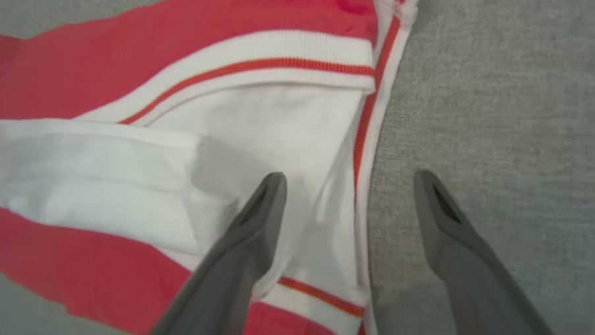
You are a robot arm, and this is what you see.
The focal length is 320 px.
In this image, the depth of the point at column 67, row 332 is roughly 8.2 in.
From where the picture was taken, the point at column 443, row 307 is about 4.0 in away.
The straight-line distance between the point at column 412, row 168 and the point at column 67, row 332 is 8.9 in.
